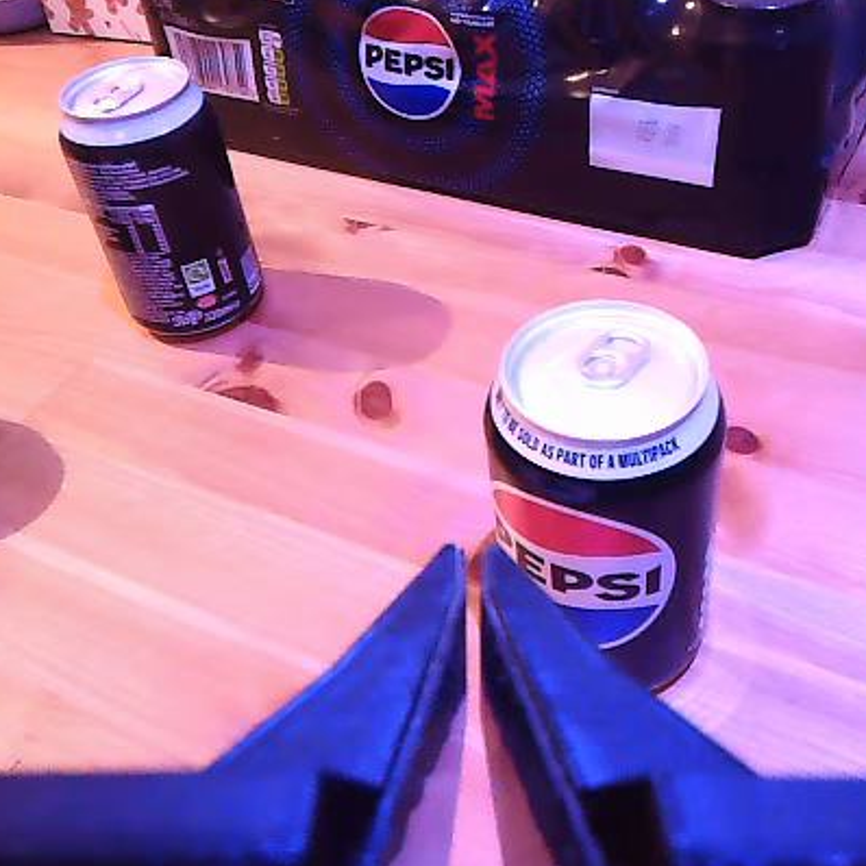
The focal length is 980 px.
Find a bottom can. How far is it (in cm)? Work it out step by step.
Pixel: (603, 412)
Edges: (491, 478), (714, 502)
Size in the image = sqrt((714 - 491)**2 + (502 - 478)**2) = 224 px
Physical size ~ 5.8 cm
Depth = focal length * physical size / size in the image = 980 * 5.8 / 224 = 25.4 cm
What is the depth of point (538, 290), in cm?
46.9
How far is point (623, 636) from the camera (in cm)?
28.1
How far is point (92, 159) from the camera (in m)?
0.401
